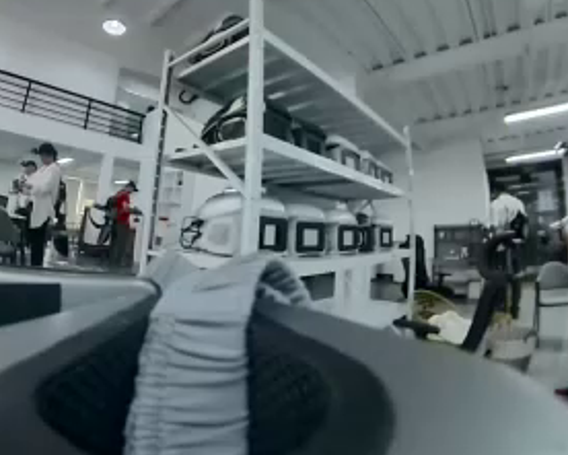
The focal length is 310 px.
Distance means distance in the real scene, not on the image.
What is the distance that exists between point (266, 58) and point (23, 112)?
604.1 cm

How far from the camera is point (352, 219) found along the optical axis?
1901 millimetres

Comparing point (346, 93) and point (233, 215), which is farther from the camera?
point (346, 93)

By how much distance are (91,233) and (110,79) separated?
11.406ft

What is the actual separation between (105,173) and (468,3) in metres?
6.617

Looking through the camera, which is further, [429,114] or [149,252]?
[429,114]

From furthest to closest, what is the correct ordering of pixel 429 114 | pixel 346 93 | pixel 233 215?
pixel 429 114 > pixel 346 93 > pixel 233 215

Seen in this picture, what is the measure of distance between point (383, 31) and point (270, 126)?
7.212ft

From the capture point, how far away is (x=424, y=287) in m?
4.295

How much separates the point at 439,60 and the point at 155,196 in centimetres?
308.7

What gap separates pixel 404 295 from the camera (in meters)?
4.405

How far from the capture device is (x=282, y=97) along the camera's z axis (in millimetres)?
1620

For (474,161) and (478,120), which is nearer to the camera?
(478,120)

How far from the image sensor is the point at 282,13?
2.071 m

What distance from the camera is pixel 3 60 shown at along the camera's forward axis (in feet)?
12.226

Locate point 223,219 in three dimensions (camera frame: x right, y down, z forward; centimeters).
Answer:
(-23.0, -2.7, 119.6)

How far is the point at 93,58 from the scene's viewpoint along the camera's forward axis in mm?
5150

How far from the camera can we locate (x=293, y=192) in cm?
213.0

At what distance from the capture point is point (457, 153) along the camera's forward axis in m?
5.559

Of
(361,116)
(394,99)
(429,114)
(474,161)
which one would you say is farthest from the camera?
(474,161)

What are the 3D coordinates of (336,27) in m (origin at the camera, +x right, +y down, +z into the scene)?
(0.569, -1.747, 2.486)

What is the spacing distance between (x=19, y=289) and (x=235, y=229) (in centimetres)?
106.7

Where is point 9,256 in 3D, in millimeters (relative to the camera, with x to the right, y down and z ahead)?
(-2210, 394, 1996)
